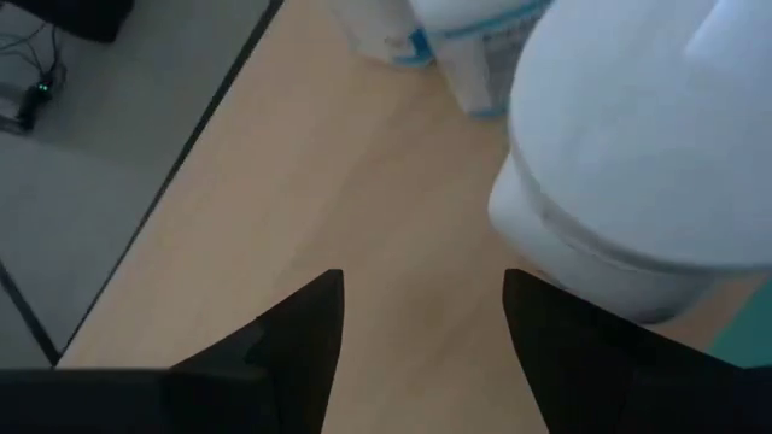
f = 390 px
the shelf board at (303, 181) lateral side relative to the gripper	Left
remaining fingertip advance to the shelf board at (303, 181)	1.9 inches
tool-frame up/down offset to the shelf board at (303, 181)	Up: 0.7 inches
